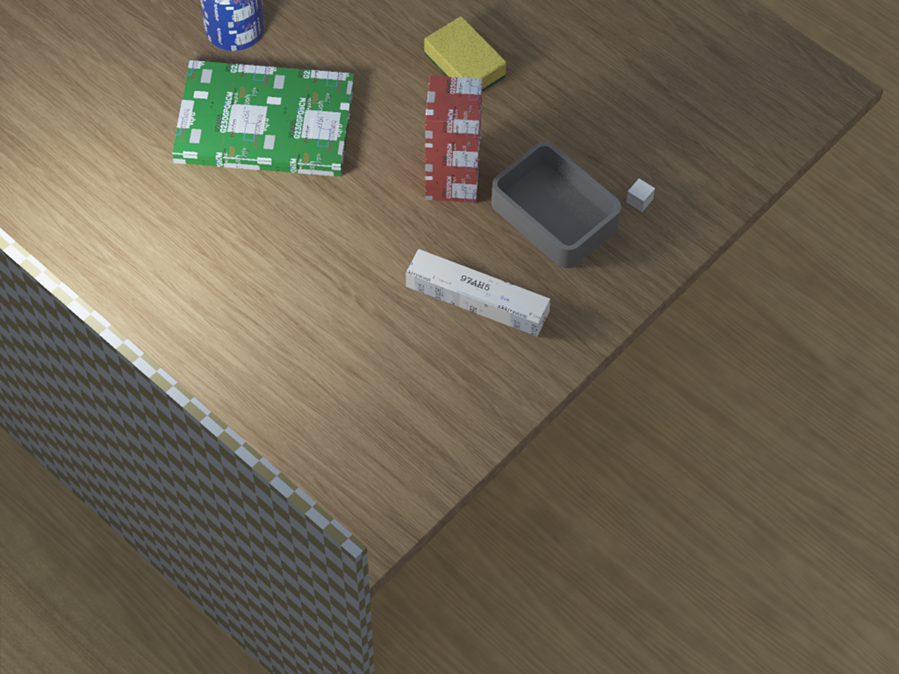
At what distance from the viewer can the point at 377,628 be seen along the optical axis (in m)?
3.404

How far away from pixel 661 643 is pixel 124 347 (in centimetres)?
109.3

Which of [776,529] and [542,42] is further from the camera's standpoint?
[776,529]

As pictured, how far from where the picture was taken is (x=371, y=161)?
3105 mm

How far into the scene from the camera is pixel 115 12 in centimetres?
323.6

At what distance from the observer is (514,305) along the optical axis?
2944mm

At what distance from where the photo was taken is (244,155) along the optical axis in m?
3.079

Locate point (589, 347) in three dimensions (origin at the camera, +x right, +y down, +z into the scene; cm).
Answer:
(19.2, 1.5, 295.6)

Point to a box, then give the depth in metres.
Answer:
(453,138), 2.935 metres

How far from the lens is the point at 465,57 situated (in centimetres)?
315.4

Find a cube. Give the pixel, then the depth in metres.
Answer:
(640, 195), 3.048 metres

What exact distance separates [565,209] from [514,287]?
6.80 inches

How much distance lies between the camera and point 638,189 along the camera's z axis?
3.053 meters

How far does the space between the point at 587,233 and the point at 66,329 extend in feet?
2.384

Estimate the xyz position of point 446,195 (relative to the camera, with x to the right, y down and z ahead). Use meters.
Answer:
(-0.004, -0.202, 3.059)

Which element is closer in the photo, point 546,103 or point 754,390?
point 546,103

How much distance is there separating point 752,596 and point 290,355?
3.090 ft

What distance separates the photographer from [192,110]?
10.230 ft
